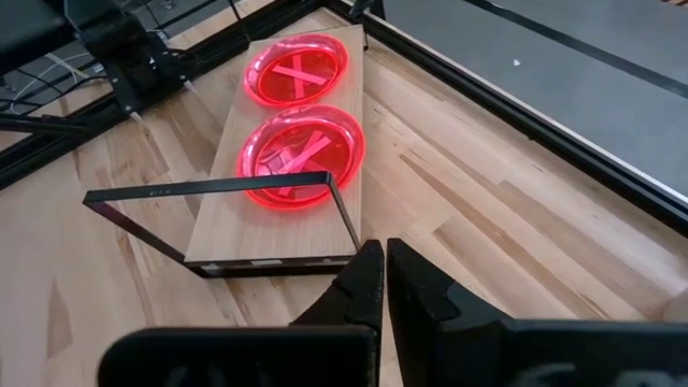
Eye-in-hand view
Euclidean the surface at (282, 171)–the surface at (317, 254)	12.1 centimetres
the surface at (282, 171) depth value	42.5 centimetres
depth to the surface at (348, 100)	47.8 centimetres
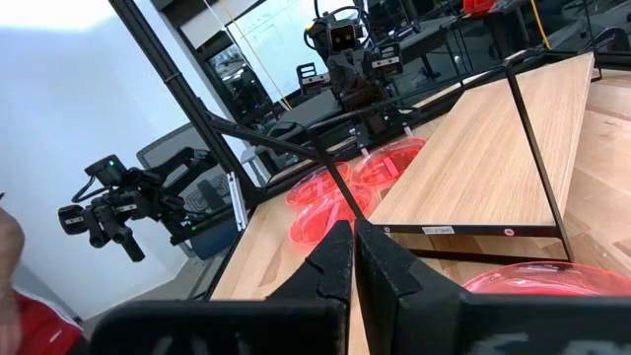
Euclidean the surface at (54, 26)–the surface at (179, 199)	223.2 centimetres
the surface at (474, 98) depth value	56.5 centimetres
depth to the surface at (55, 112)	226.2 centimetres
